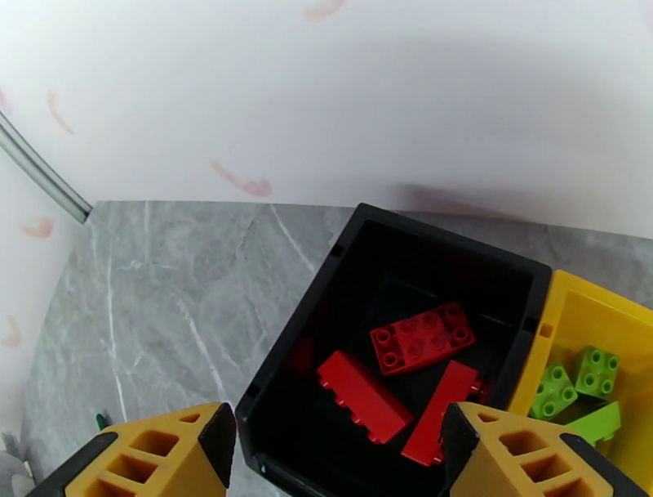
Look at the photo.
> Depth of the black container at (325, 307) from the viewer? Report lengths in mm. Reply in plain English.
About 192 mm from the camera.
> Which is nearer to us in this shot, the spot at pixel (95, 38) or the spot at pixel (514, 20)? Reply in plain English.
Should be the spot at pixel (514, 20).
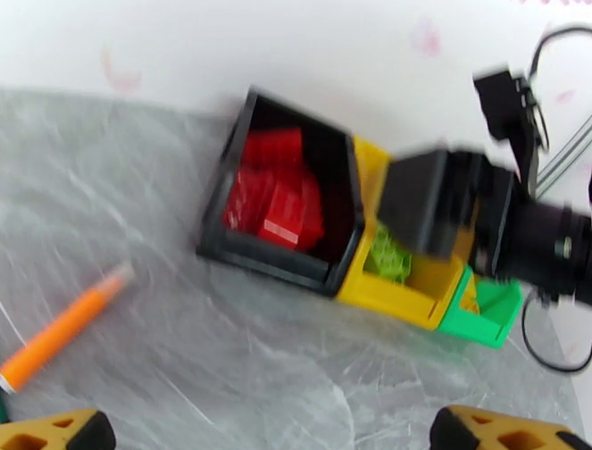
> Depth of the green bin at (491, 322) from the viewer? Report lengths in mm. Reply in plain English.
About 373 mm from the camera.
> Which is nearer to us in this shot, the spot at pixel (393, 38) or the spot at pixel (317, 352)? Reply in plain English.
Should be the spot at pixel (317, 352).
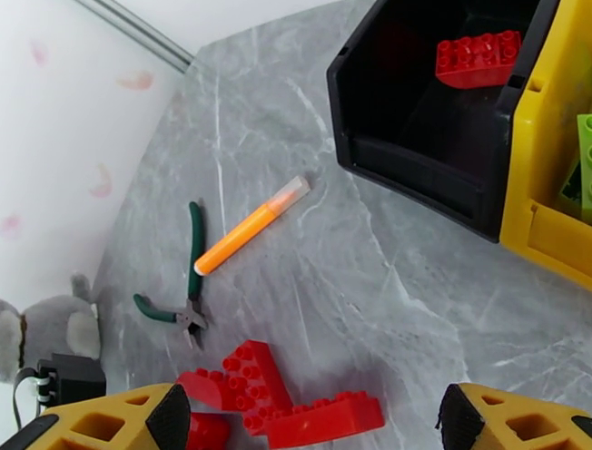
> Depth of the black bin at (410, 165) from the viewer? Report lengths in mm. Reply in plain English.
About 197 mm from the camera.
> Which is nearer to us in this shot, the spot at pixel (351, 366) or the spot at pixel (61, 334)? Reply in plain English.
Should be the spot at pixel (351, 366).
